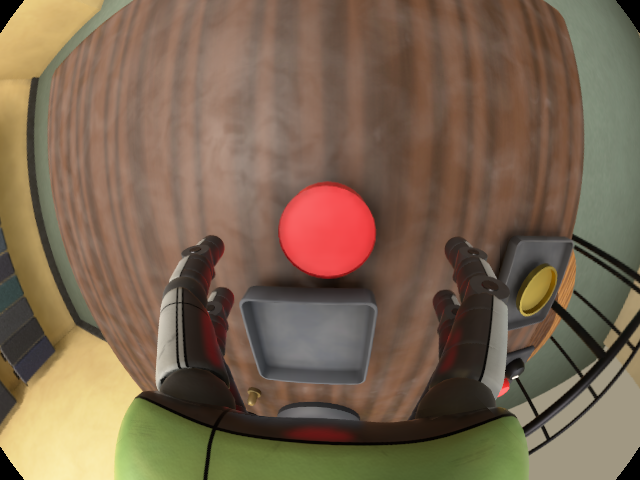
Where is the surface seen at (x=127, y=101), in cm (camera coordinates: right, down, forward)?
(-21.7, -15.6, 15.9)

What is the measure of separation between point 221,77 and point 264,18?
0.226ft

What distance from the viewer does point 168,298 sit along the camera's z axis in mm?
65

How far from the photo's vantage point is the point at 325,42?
140 millimetres

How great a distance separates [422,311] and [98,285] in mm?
500

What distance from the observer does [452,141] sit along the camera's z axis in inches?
6.38

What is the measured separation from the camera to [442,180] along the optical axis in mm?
175

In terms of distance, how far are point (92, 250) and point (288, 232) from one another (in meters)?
0.34

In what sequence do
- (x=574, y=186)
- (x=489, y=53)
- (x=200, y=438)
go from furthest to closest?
(x=574, y=186) → (x=489, y=53) → (x=200, y=438)

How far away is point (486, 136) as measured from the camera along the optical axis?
0.510ft

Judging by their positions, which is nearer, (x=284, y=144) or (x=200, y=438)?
(x=200, y=438)

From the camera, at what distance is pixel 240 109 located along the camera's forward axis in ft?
0.54

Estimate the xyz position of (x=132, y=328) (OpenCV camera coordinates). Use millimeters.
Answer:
(-329, 155, 287)

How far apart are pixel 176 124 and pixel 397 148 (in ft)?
0.67

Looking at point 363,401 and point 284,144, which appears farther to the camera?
point 363,401

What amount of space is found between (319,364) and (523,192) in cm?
29.7

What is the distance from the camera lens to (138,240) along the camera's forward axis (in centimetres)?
22.0

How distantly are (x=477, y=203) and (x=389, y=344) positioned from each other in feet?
0.60

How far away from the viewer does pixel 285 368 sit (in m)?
0.24

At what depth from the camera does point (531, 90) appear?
127mm

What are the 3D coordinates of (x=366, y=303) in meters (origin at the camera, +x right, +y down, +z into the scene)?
(0.038, 0.051, 0.178)

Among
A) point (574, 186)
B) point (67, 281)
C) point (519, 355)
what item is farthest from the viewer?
point (67, 281)

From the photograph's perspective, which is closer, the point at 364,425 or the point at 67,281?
the point at 364,425
